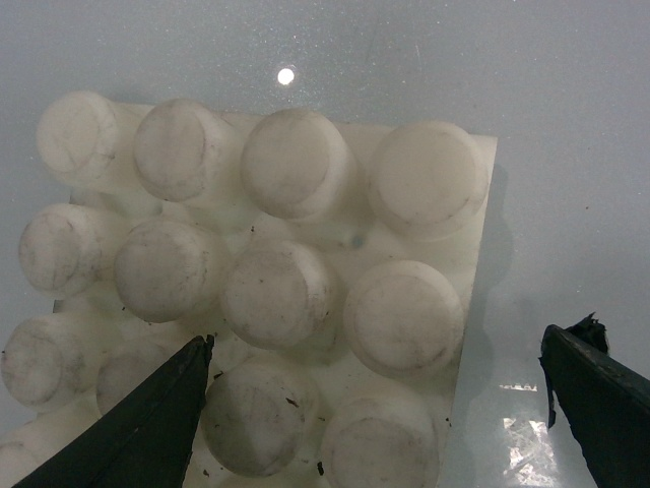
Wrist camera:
I want to know how far the surface at <266, 188> is from the camera. Give it in centimetres. No need to be exact. Leave out the unit. -> 10
I want to know how far the surface at <2, 173> is from the camera. Give it in centimetres. No need to be exact. Leave out the unit. -> 16
I want to know how far the surface at <381, 295> is from the camera. Give it in centimetres. No need to be exact. Leave out the unit. -> 9
